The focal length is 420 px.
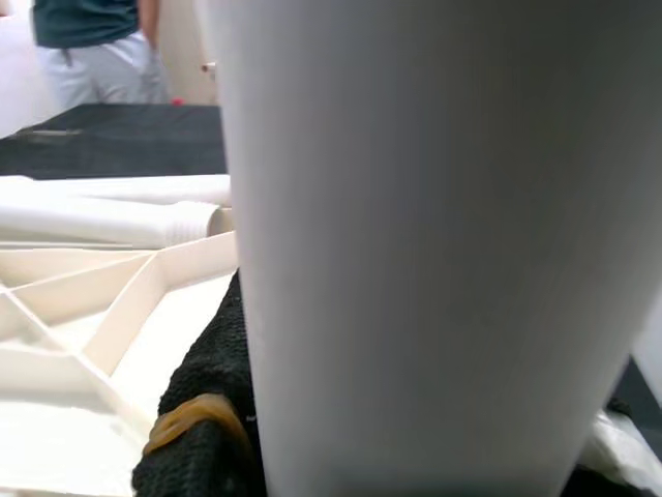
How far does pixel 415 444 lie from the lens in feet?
0.20

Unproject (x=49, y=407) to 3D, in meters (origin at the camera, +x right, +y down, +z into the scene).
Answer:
(-0.149, 0.087, 0.219)

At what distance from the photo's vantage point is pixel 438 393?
0.187 feet

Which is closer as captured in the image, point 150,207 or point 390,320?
point 390,320

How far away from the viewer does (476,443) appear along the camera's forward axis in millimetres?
61

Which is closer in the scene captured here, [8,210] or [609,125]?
[609,125]

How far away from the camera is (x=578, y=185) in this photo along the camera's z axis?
0.04 m

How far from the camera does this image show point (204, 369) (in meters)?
0.07

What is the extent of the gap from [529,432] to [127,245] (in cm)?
33.9

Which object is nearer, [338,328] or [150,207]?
[338,328]

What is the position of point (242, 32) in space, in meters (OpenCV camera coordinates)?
(-0.010, -0.023, 0.046)

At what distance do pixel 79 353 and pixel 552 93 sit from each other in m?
0.26

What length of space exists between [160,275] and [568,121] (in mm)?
299

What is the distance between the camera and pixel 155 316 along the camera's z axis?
0.28 m

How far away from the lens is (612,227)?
47mm

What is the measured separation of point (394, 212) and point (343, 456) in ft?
0.13

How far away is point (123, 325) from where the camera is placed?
0.843 ft

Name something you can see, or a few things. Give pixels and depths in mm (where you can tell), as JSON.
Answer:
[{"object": "person", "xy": [94, 42]}, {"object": "leg", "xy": [434, 238], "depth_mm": 48}]
